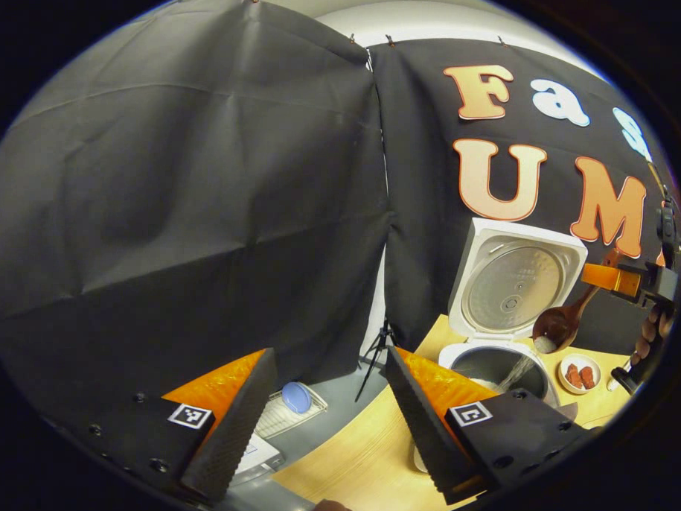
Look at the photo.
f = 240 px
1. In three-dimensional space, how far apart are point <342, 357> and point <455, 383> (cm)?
About 130.3cm, straight-line.
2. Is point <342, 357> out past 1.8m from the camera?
No.
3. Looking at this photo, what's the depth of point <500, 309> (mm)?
Its depth is about 356mm.
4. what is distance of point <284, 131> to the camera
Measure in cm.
I'd say 48.9cm.
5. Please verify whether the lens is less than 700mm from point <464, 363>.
Yes.
